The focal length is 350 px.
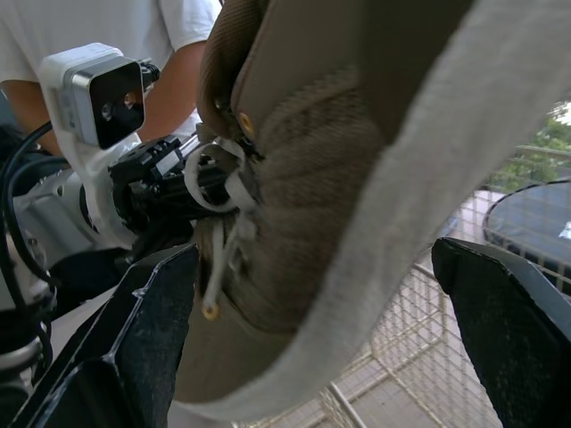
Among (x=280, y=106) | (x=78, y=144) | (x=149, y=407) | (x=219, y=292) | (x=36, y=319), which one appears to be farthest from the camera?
(x=36, y=319)

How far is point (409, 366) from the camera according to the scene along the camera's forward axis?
33.4cm

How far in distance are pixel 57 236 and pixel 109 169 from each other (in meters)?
0.08

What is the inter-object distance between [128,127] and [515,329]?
0.21m

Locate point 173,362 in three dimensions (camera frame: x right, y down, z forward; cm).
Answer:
(-2.7, 3.5, 8.2)

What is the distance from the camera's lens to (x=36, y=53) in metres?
0.63

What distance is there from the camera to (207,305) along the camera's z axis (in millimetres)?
137

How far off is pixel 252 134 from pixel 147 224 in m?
0.12

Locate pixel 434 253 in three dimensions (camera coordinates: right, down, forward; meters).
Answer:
(0.041, 0.010, 0.096)

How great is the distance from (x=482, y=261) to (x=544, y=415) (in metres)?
0.03

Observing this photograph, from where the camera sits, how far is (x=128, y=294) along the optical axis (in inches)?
2.74

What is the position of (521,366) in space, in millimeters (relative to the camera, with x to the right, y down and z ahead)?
(46, 29, 67)

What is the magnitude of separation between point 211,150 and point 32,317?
0.23 meters

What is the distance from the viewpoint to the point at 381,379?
0.33 m

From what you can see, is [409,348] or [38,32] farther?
[38,32]

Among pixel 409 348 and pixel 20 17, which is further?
pixel 20 17

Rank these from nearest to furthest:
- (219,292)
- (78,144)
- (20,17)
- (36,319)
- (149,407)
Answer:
(149,407) < (219,292) < (78,144) < (36,319) < (20,17)

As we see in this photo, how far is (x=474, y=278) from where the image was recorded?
0.277 feet

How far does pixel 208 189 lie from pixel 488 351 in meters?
0.12

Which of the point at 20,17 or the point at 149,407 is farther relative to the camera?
the point at 20,17

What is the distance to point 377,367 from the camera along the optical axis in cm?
33.7

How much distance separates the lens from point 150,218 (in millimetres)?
200

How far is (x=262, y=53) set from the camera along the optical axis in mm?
94
